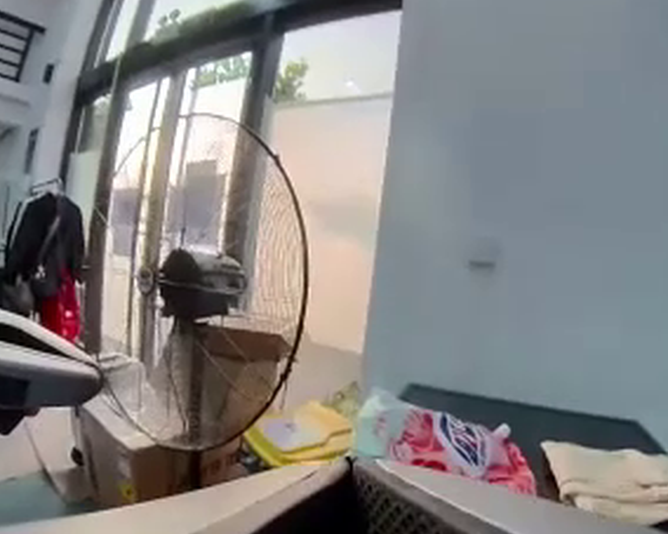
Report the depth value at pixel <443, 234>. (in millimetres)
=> Depth: 1144 millimetres.
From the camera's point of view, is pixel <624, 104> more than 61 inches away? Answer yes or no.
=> no
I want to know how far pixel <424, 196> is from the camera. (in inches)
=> Roughly 46.3 inches from the viewpoint.
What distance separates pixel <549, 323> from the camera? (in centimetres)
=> Looks like 96.7 centimetres.
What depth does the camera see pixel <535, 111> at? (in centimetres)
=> About 100.8 centimetres.
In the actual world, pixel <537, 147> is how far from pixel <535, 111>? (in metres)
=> roughly 0.122 metres
